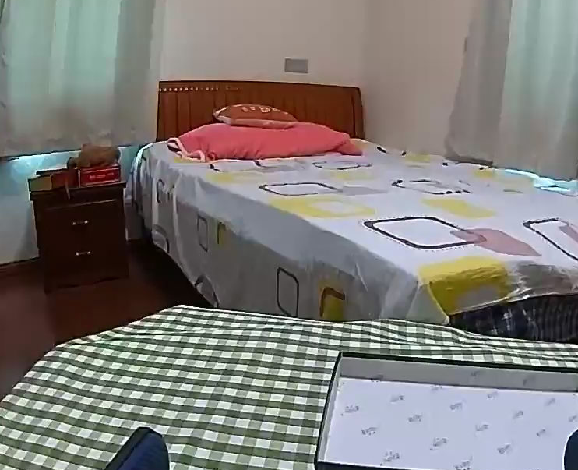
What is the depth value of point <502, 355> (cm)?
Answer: 61.1 centimetres, roughly.
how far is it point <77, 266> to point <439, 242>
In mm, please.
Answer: About 1814 millimetres apart.
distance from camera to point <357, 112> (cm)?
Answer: Close to 319.7 centimetres.
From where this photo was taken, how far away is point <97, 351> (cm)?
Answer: 65.0 centimetres from the camera.
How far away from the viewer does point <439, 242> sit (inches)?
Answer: Estimated at 37.8 inches.
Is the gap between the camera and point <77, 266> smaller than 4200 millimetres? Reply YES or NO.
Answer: YES
